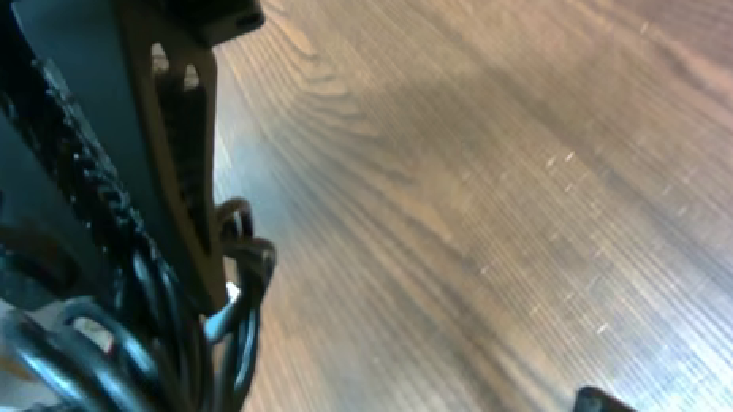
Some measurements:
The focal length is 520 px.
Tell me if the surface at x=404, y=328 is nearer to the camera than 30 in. Yes
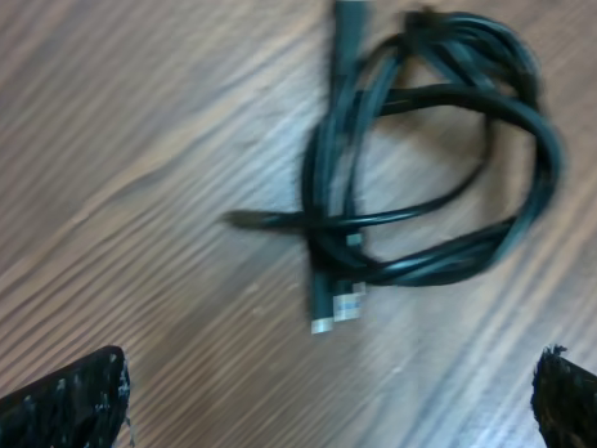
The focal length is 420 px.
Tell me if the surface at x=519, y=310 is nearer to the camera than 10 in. Yes
